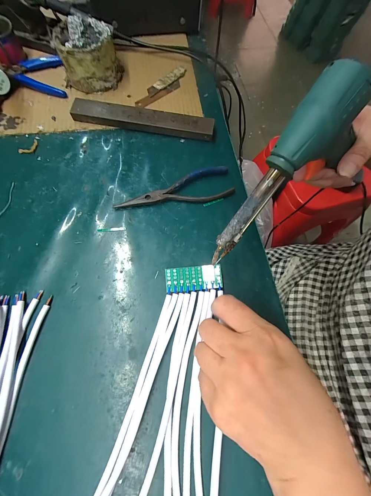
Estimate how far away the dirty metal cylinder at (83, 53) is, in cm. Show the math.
Edge pixels: (75, 14), (98, 92)
True size across the line of sight ~ 12.3 cm
Size in pixels = sqrt((98 - 75)**2 + (92 - 14)**2) = 81 px
Focal length ~ 220 px
Depth = focal length * true size / size in pixels = 220 * 12.3 / 81 = 33.4 cm
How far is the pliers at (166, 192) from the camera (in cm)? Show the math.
Edge pixels: (113, 206), (226, 174)
True size across the line of sight ~ 15.6 cm
Size in pixels = sqrt((226 - 113)**2 + (206 - 174)**2) = 117 px
Depth = focal length * true size / size in pixels = 220 * 15.6 / 117 = 29.3 cm
